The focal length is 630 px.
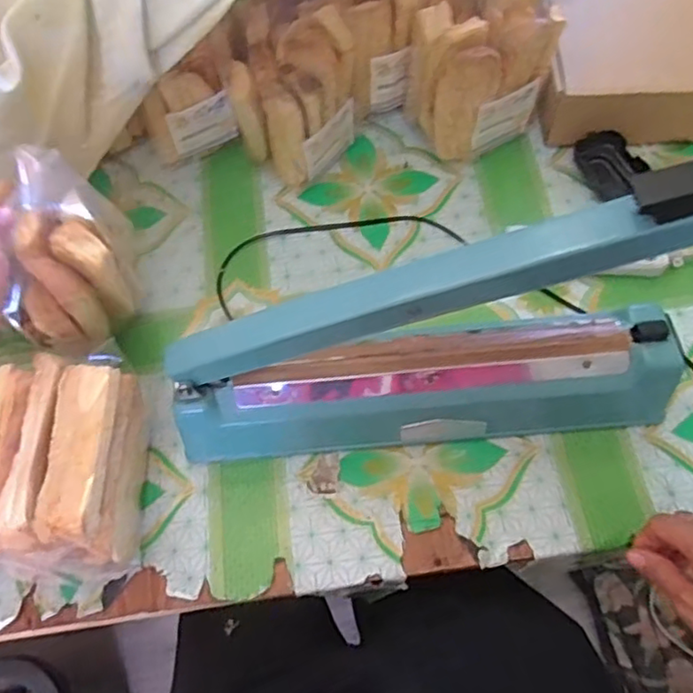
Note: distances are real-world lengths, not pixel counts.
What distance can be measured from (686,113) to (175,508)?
599 millimetres

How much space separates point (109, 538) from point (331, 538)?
16.7 centimetres

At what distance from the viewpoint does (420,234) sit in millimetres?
636

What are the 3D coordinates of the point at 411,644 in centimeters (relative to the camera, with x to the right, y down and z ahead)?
(5.4, 24.7, 53.2)

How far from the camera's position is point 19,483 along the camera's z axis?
426mm

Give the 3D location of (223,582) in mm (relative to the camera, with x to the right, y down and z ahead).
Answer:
(-96, 184, 494)

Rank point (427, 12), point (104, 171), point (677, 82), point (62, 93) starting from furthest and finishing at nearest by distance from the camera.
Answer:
point (104, 171), point (677, 82), point (427, 12), point (62, 93)

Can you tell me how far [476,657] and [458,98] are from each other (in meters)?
0.483

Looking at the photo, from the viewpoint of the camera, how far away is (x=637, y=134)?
2.089 feet

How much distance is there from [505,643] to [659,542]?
0.160 m

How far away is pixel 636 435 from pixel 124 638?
2.967ft

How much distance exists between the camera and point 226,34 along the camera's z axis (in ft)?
1.862

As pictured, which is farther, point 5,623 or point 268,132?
point 268,132

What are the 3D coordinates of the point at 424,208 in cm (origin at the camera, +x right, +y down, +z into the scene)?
(7.9, -14.2, 64.2)

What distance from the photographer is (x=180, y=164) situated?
669 millimetres

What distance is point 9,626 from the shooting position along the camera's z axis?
1.602 ft

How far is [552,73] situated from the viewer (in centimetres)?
61.2

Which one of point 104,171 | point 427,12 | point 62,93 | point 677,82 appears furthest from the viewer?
point 104,171

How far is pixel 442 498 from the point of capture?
514 millimetres

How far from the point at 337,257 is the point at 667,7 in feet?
1.360

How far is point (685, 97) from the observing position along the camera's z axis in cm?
58.8

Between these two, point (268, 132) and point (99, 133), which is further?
point (268, 132)

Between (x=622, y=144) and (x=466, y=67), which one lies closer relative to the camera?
(x=466, y=67)
